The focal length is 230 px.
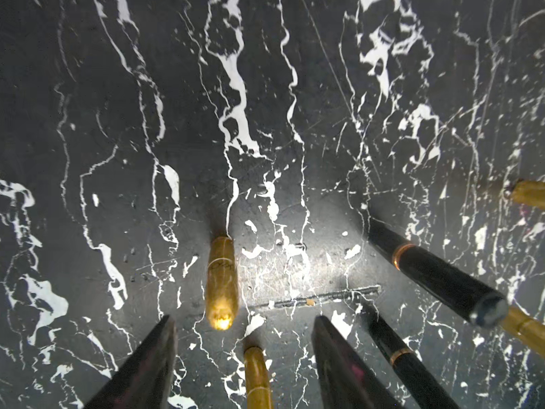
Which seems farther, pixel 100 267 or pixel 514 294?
pixel 514 294

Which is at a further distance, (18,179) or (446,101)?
(446,101)

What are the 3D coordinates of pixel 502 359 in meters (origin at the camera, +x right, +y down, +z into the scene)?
(0.227, 0.144, 0.259)

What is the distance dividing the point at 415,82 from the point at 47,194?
0.26 meters

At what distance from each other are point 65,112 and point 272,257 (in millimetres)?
167

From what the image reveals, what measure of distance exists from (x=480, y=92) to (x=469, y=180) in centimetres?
6.0

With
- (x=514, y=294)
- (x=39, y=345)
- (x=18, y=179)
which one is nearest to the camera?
(x=18, y=179)

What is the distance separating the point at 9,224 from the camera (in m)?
0.14

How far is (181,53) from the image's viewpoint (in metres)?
0.13

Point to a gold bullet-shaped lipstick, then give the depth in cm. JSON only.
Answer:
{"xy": [255, 375], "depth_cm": 17.8}

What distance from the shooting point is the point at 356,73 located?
0.16 m

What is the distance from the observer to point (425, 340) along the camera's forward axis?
0.767ft

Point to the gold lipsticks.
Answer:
(222,283)

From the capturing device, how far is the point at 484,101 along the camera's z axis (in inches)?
7.14

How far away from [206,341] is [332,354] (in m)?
0.15

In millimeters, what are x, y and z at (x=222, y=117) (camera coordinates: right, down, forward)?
(-34, -54, 148)

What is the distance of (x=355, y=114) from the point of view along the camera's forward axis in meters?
0.17

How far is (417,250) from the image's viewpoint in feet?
0.51

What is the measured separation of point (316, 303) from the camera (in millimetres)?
200
